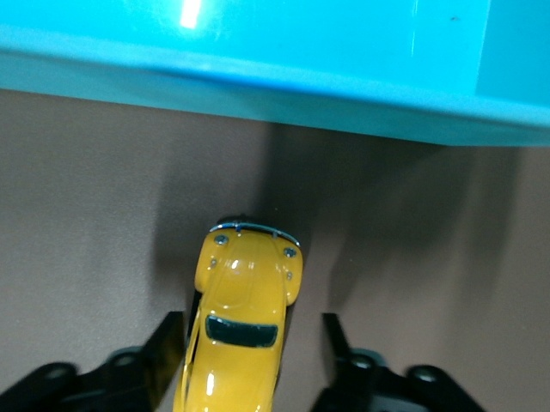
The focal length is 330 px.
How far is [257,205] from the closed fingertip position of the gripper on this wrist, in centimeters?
6.1

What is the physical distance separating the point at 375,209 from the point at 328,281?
0.044m

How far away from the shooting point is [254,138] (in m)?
0.161

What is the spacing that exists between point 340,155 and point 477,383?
15.0 centimetres

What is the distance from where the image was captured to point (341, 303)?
0.173m

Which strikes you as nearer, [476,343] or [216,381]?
[216,381]

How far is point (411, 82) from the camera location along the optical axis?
0.164 metres

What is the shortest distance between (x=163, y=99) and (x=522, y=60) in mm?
148

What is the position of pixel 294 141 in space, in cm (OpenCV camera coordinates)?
(0.8, -3.2, 16.2)

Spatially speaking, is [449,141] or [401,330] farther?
[401,330]

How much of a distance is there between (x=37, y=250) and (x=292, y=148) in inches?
5.17

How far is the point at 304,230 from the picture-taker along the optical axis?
167 mm

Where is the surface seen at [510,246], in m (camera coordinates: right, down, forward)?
(0.127, 0.021, 0.179)

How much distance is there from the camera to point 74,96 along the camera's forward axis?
0.143 meters

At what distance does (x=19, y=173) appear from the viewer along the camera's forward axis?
0.153m

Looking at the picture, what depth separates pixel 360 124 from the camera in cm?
12.5

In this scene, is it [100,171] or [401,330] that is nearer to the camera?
[100,171]

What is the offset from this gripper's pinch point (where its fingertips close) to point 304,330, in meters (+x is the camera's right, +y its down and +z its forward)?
(0.025, 0.005, 0.009)

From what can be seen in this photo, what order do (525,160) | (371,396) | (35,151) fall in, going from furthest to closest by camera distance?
(525,160) > (35,151) > (371,396)

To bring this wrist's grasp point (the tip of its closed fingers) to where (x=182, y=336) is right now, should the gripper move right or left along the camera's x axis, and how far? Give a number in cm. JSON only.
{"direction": "left", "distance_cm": 3.4}

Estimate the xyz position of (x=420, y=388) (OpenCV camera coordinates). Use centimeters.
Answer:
(4.3, 5.4, 9.8)

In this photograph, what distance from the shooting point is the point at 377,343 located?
0.177 metres

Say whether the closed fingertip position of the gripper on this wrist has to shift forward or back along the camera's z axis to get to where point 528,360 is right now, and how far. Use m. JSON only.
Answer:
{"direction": "forward", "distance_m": 0.023}

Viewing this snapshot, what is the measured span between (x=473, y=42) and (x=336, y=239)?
12.0 centimetres

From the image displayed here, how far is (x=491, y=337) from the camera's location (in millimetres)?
183

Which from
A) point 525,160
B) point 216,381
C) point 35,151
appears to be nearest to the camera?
point 216,381

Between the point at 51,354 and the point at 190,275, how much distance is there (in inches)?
3.11
